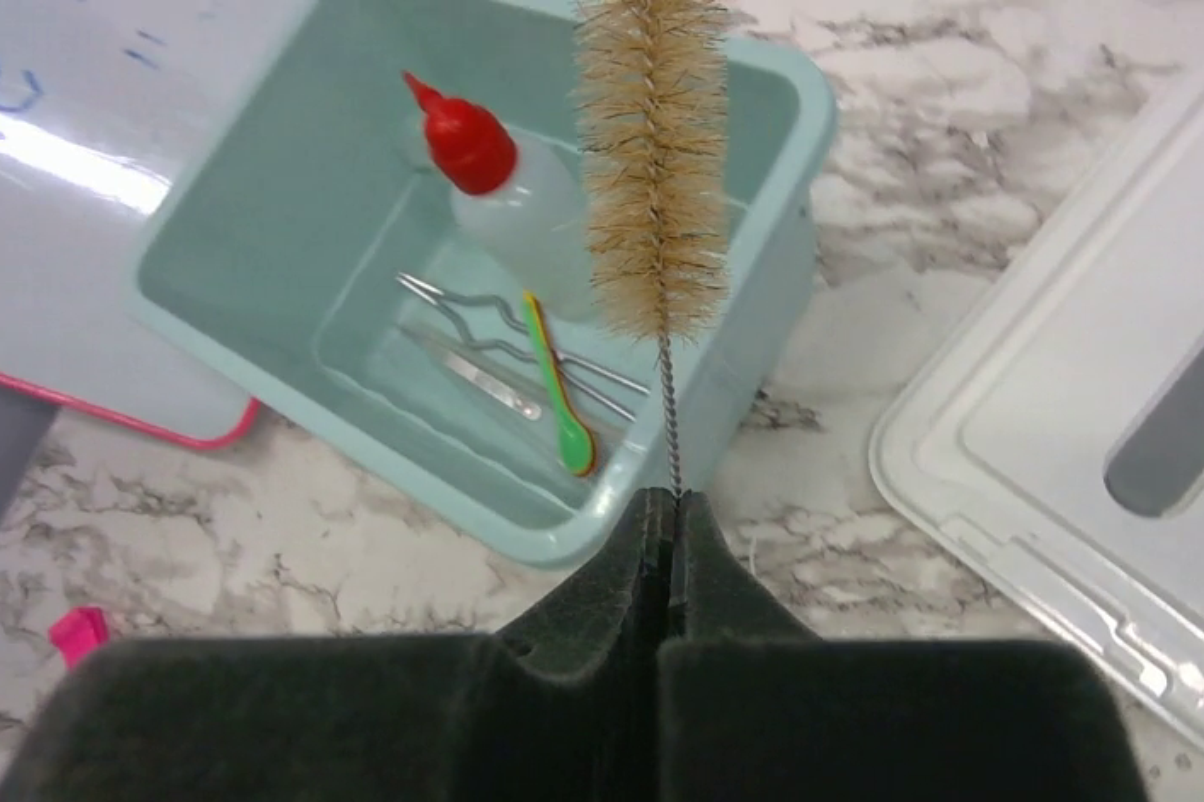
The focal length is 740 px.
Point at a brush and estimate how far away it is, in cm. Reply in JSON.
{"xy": [653, 60], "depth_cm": 12.4}
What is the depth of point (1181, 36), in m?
0.393
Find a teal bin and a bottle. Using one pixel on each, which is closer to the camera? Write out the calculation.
Teal bin: at (305, 213), depth ≈ 40.2 cm
Bottle: at (516, 200), depth ≈ 34.1 cm
Comparison: 34.1 < 40.2
Answer: bottle
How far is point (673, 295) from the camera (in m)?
0.130
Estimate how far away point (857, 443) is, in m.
0.375
